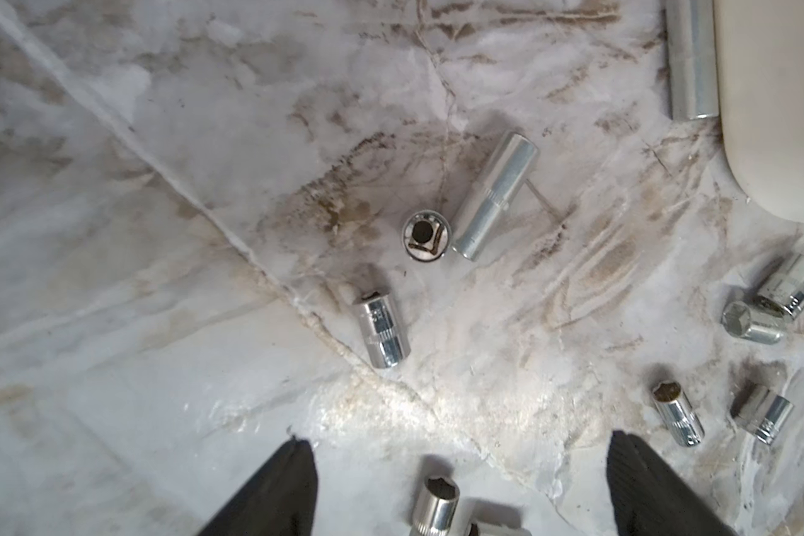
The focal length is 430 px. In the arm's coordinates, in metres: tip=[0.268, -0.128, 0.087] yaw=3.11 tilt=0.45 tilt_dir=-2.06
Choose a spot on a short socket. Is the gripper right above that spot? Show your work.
Short socket: at (384, 333)
Spot straight below the gripper: (423, 337)
Offset right in the picture ≈ -0.016 m
Offset up in the picture ≈ 0.007 m
Picture right, in the arm's axes = (cos(yaw), sin(yaw)) = (cos(3.11), sin(3.11)) = (-1.000, 0.032)
Picture up, in the arm's axes = (-sin(yaw), cos(yaw)) = (-0.032, -1.000)
Move = offset right × picture right + offset up × picture up = -0.016 × (-1.000, 0.032) + 0.007 × (-0.032, -1.000) = (0.016, -0.008) m
Target = tip + move = (0.268, -0.128) + (0.016, -0.008) = (0.284, -0.136) m
Distance to move = √(0.016² + (-0.008)²) = 0.018 m
Lined up (within 0.02 m)? 0.018 < 0.02, so yes
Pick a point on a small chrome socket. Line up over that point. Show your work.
Small chrome socket: at (673, 406)
Spot straight below the gripper: (423, 337)
Offset right in the picture ≈ 0.106 m
Offset up in the picture ≈ -0.032 m
Picture right, in the arm's axes = (cos(yaw), sin(yaw)) = (cos(3.11), sin(3.11)) = (-1.000, 0.032)
Picture up, in the arm's axes = (-sin(yaw), cos(yaw)) = (-0.032, -1.000)
Move = offset right × picture right + offset up × picture up = 0.106 × (-1.000, 0.032) + (-0.032) × (-0.032, -1.000) = (-0.105, 0.035) m
Target = tip + move = (0.268, -0.128) + (-0.105, 0.035) = (0.163, -0.093) m
Distance to move = √((-0.105)² + 0.035²) = 0.111 m
Lined up to begin with (within 0.02 m)? 0.111 ≥ 0.02, so no
